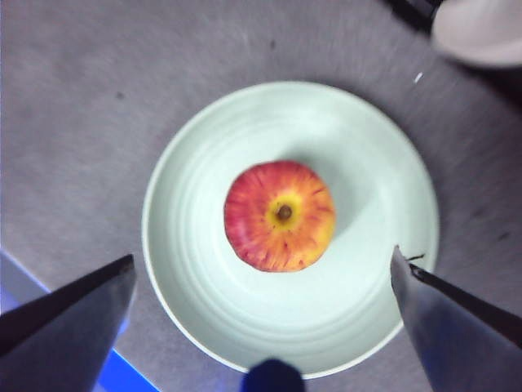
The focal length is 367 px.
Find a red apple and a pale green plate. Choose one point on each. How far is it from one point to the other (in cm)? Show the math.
Red apple: at (280, 215), depth ~ 20.7 cm
Pale green plate: at (205, 163), depth ~ 27.0 cm
Offset across the image ~ 6.4 cm
Depth offset = 27.0 - 20.7 = 6.3 cm
Straight-line distance = sqrt(offset across the image**2 + depth offset**2) = sqrt(6.4**2 + 6.3**2) = 9.0 cm
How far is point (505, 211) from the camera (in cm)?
26.8
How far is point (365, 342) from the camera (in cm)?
25.4
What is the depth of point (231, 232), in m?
0.214
